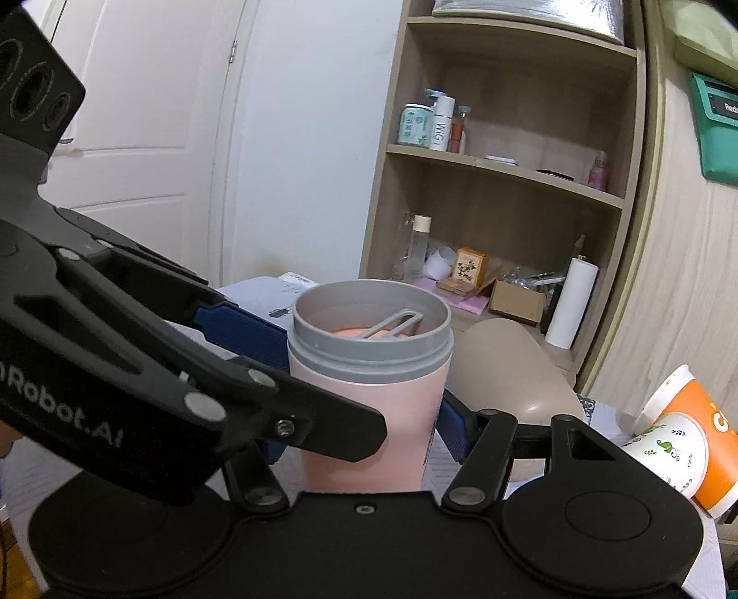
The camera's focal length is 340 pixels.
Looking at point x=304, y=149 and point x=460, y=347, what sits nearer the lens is point x=460, y=347.
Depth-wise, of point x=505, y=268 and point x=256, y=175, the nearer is point x=505, y=268.
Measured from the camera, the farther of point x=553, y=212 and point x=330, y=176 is point x=330, y=176.
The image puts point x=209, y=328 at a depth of 13.4 cm.
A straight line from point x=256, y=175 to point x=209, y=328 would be 128.9 cm long.
